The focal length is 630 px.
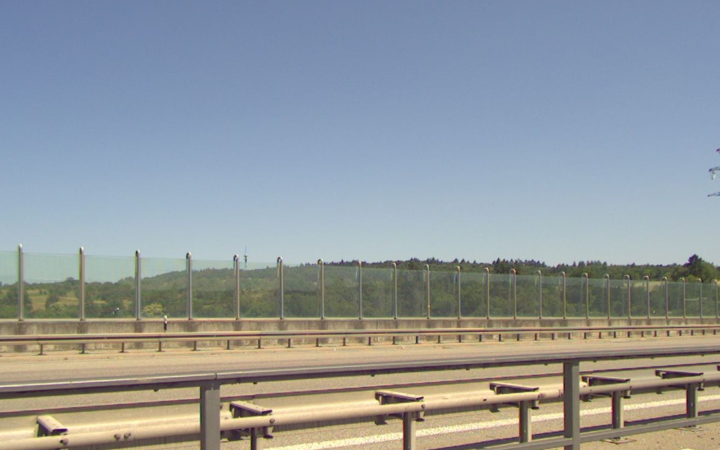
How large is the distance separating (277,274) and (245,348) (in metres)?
4.21

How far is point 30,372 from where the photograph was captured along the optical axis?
1362 centimetres

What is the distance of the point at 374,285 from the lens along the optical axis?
6849cm

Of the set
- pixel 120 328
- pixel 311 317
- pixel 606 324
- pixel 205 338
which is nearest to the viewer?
pixel 120 328

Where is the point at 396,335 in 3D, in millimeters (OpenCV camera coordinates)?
(1684, 4944, 29091)

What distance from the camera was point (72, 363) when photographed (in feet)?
53.0

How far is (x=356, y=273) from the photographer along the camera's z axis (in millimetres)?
28249

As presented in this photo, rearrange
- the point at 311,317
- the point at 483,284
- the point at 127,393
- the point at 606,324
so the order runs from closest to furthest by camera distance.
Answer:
the point at 127,393 < the point at 311,317 < the point at 483,284 < the point at 606,324

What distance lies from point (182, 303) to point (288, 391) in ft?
47.4

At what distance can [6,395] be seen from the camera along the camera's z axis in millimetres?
9875

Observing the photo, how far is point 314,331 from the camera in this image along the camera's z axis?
25.3m

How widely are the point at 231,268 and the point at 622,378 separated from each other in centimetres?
1951

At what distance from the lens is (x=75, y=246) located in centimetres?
2160

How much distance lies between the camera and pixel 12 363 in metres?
16.4

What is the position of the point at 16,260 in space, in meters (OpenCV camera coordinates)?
(-11.61, 1.12, 20.22)

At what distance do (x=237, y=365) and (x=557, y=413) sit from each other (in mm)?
9220

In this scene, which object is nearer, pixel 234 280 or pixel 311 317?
pixel 234 280

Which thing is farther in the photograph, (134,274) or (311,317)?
(311,317)

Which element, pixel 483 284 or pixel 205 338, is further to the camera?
pixel 483 284

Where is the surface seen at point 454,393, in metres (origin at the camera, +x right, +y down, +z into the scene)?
(0.85, 1.45, 5.61)

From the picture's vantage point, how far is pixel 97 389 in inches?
423

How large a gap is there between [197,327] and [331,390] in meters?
13.0

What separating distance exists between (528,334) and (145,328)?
20085 mm
